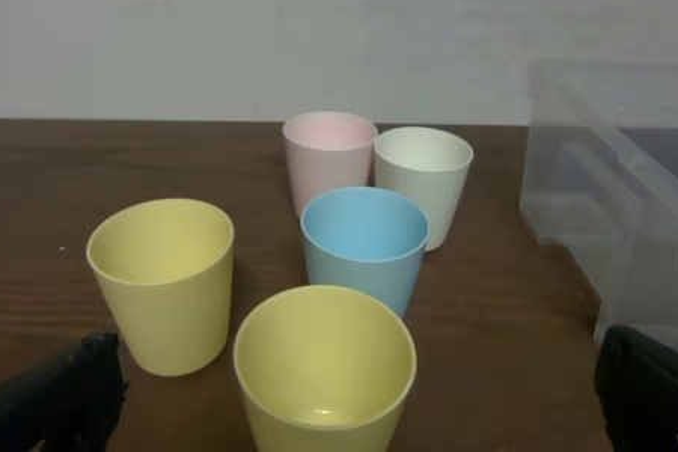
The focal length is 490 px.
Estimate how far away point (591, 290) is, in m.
0.368
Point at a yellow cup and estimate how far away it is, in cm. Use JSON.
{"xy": [160, 246], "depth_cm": 29.4}
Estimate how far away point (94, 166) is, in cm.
49.6
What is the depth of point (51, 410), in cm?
7.4
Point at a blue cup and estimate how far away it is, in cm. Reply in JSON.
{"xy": [365, 225], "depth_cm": 32.2}
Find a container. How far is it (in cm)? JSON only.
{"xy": [675, 187], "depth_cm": 24.5}
